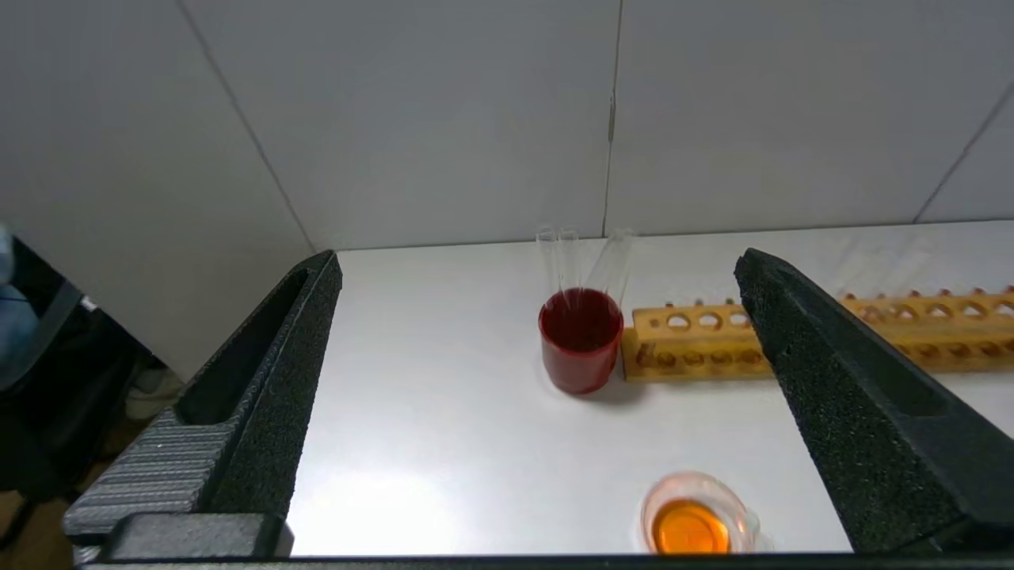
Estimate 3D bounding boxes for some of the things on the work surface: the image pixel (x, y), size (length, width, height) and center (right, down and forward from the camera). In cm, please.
- red cup: [581, 329]; [8.5, 7.9, 8.6]; [7.7, 6.4, 53.6] cm

